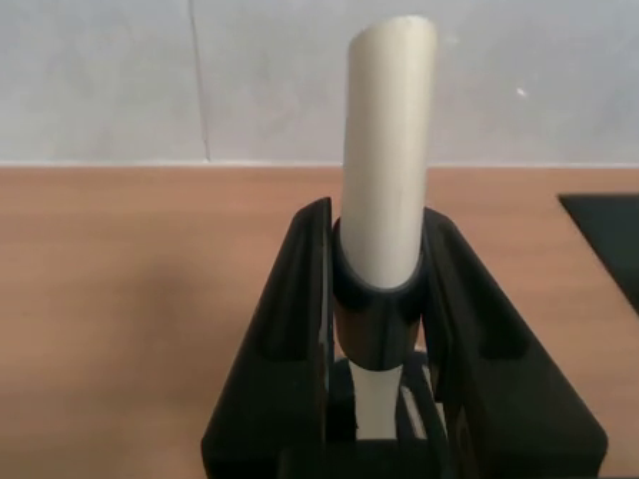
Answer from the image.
**What's the camera depth reading for point (453, 102) in centimetres? Answer in JSON.**
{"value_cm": 61.5}

**Say the depth of point (42, 452). Report lengths in centimetres. Answer in JSON.**
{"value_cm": 36.6}

**Depth estimate for point (149, 343), please. Report lengths in centimetres. Answer in JSON.**
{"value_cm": 43.8}

